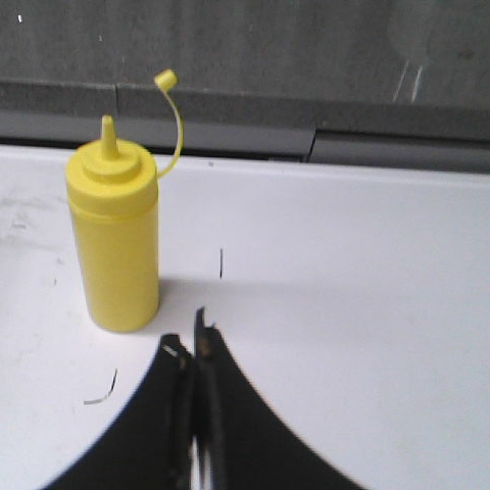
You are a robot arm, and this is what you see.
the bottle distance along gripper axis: 206 mm.
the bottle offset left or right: Left by 49 mm.
